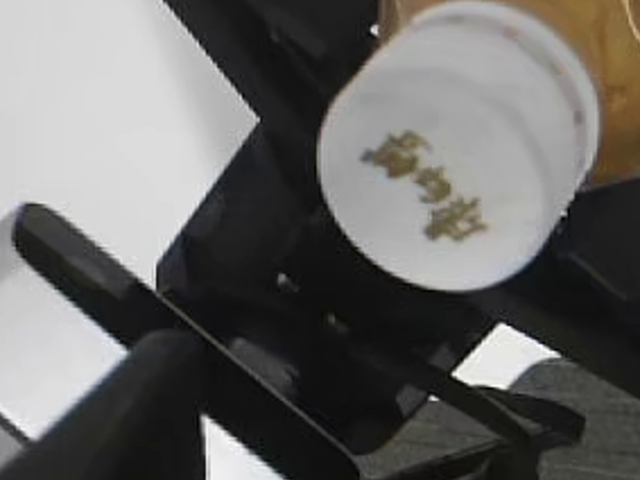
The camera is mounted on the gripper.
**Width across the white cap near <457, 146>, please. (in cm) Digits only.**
3.9

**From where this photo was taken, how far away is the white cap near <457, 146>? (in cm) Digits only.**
13.9

